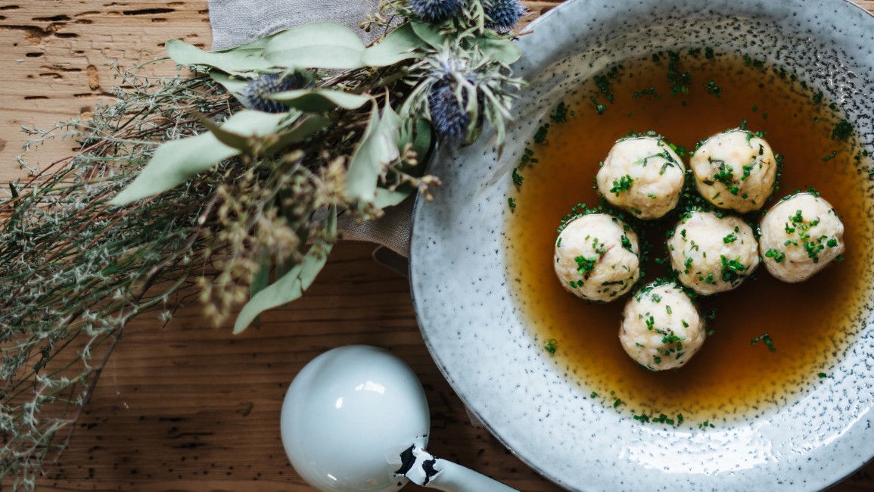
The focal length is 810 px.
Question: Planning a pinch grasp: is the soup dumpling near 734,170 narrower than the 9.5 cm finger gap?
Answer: yes

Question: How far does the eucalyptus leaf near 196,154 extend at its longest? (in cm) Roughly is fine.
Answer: around 8 cm

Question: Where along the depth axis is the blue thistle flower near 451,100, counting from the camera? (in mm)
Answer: around 364 mm

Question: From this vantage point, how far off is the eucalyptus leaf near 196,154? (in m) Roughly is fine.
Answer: around 0.32 m

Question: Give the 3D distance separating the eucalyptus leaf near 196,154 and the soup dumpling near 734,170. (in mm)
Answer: around 247 mm

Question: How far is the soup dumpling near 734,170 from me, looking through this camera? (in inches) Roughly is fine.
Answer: around 16 in

